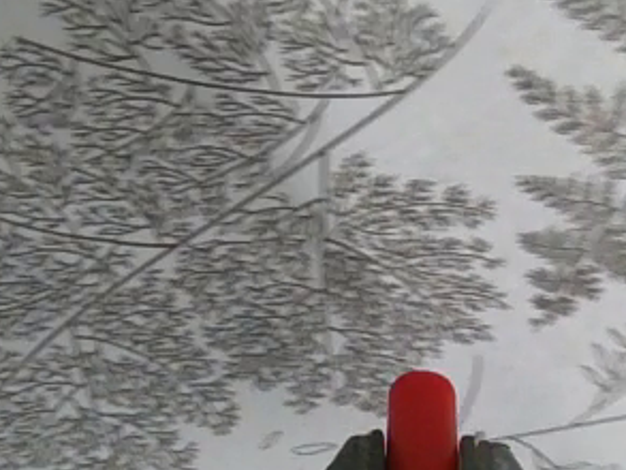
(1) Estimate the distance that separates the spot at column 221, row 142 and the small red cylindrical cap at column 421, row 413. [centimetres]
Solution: 7 centimetres
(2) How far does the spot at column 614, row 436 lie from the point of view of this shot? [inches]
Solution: 8 inches
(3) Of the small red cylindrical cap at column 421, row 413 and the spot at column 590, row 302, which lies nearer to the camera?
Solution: the small red cylindrical cap at column 421, row 413
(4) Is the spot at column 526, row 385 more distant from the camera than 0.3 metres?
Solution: nope
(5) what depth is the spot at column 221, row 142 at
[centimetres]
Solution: 17 centimetres
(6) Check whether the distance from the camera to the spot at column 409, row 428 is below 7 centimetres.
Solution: nope
